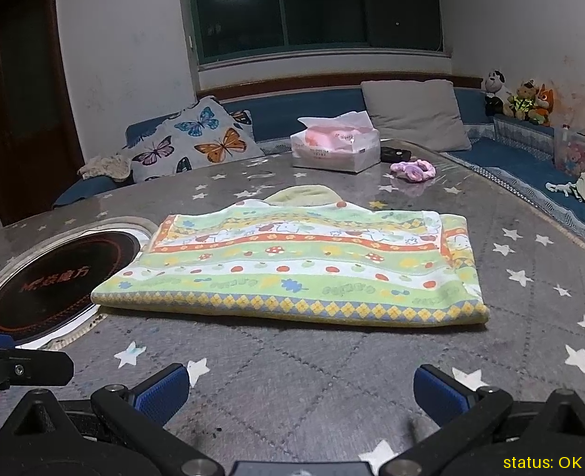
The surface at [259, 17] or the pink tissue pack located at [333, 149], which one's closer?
the pink tissue pack located at [333, 149]
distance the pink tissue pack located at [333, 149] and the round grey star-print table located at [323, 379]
389 mm
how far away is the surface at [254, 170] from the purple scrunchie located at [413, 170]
266 mm
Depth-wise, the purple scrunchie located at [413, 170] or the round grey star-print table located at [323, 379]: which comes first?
the round grey star-print table
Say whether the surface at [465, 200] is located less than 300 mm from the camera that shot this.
no
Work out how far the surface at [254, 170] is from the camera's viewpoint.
586 mm
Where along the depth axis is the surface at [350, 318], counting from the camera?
214 mm
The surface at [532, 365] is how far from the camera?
165 mm
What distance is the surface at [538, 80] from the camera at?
1586 mm
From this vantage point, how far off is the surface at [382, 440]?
145 mm
